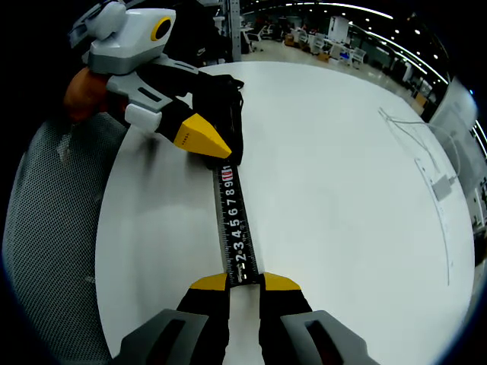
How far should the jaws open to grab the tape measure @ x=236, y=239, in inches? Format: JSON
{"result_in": 0.9}
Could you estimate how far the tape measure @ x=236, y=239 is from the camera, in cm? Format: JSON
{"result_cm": 11.5}
